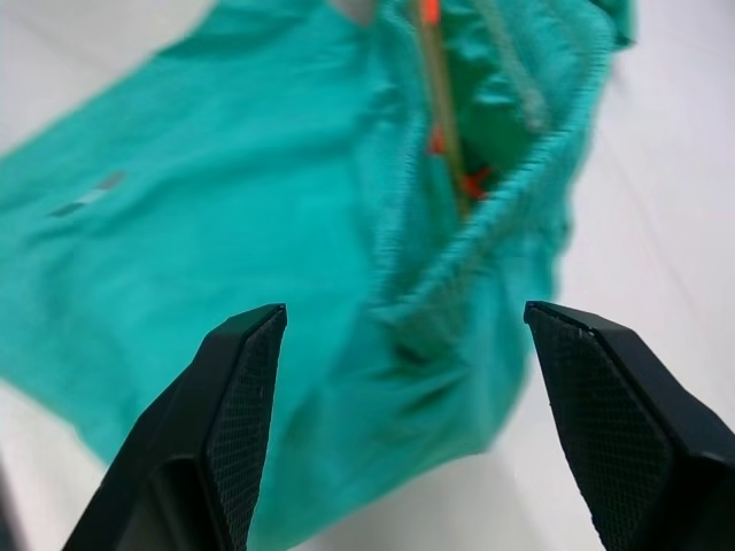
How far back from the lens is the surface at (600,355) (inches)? ~2.9 inches
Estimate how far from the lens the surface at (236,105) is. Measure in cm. ~23.8 centimeters
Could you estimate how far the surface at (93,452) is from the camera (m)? ~0.188 meters
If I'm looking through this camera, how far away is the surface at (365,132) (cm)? ~25.0 centimeters
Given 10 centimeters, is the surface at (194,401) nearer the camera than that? yes
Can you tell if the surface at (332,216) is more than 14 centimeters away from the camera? yes
